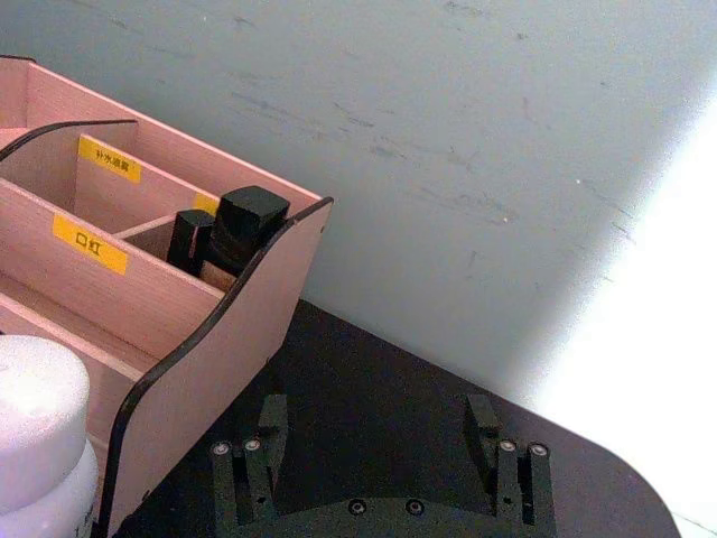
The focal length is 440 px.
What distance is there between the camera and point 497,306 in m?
0.408

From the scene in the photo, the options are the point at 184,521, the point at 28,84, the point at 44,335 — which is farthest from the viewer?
the point at 28,84

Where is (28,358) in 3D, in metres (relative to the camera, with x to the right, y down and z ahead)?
(-0.079, 0.022, 0.106)

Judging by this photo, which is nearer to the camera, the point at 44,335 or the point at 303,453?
the point at 44,335

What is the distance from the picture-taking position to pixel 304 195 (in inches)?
12.33

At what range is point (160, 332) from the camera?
0.801 feet

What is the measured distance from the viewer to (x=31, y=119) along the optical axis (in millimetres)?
363

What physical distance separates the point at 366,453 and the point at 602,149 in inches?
11.40

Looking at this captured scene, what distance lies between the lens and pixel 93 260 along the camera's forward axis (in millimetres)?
241

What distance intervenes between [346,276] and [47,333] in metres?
0.283

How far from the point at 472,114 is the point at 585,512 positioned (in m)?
0.322

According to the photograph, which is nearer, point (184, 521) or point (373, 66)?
point (184, 521)

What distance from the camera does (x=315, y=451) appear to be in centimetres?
29.4

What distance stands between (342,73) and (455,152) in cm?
11.7

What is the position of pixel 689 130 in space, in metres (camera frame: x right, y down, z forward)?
(0.245, -0.102, 0.320)

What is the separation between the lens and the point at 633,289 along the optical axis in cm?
37.0

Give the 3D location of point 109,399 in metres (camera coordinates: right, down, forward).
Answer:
(-0.107, 0.056, 0.189)

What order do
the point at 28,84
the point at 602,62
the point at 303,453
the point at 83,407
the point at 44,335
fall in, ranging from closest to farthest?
the point at 83,407 < the point at 44,335 < the point at 303,453 < the point at 602,62 < the point at 28,84

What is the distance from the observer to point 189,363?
0.202m

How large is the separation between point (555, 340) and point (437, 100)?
0.238 metres

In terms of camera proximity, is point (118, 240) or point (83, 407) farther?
point (118, 240)

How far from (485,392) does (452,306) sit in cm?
8.9

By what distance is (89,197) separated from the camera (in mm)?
305
